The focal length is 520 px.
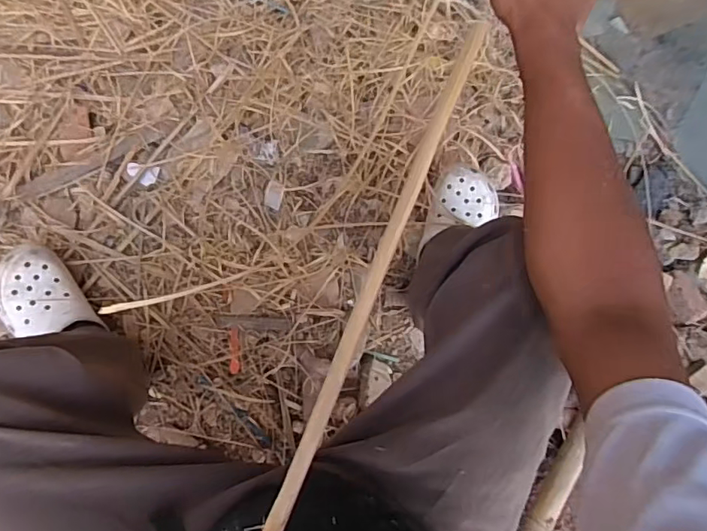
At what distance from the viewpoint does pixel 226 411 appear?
80.9 centimetres

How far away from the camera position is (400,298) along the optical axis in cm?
89.3

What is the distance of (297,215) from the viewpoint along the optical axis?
2.919ft

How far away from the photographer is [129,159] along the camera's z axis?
0.839m

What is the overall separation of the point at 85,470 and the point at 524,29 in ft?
1.606

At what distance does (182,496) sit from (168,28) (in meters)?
0.728

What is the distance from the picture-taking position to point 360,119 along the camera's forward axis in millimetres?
889

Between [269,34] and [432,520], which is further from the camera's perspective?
[269,34]

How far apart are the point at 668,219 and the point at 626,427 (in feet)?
2.761

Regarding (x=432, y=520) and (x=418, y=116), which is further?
(x=418, y=116)

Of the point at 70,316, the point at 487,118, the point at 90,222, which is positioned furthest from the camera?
the point at 487,118

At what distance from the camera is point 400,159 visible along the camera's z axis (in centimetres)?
88.1

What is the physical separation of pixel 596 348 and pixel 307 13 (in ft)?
2.514

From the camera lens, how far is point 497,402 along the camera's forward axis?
1.468 ft

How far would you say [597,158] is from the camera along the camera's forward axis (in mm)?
391

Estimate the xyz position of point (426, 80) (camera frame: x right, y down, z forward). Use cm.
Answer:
(11.9, -30.6, 88.9)

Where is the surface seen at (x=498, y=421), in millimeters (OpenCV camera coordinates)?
(124, 135, 452)

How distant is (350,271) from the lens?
85.9 centimetres

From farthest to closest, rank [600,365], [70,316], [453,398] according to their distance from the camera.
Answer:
[70,316], [453,398], [600,365]

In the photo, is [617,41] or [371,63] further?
[617,41]

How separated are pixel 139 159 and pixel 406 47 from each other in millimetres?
481

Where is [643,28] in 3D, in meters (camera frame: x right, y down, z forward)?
(0.512, -0.417, 0.971)

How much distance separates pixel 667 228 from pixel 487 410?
0.736 m
